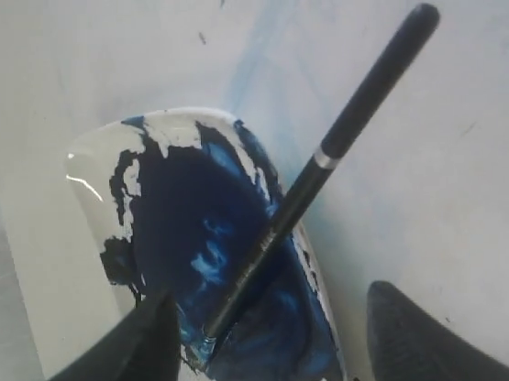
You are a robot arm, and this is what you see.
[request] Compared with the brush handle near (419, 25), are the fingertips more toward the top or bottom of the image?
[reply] The fingertips are closer to the bottom edge than the brush handle near (419, 25).
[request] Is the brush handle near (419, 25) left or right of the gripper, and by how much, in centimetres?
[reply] About 5.2 centimetres right, I think.
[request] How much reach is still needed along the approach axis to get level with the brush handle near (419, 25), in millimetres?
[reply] 62 millimetres forward.
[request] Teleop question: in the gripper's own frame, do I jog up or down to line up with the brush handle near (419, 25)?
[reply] Shift up.
